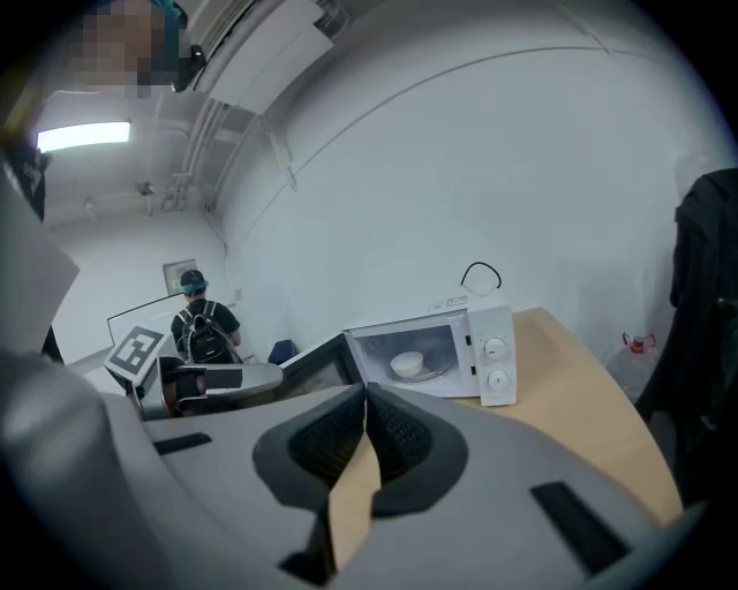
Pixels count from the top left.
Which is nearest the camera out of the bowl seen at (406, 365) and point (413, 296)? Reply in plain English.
The nearer one is the bowl seen at (406, 365).
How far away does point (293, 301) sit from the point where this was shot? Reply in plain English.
Roughly 56.5 in from the viewpoint.
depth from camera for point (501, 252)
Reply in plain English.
About 26.5 in from the camera.
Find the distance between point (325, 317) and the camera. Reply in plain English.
The depth is 50.7 in.
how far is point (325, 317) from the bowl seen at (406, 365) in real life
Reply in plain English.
Close to 36.9 in.
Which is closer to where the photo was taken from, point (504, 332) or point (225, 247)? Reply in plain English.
Point (504, 332) is closer.
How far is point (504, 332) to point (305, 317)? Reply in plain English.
approx 55.0 in
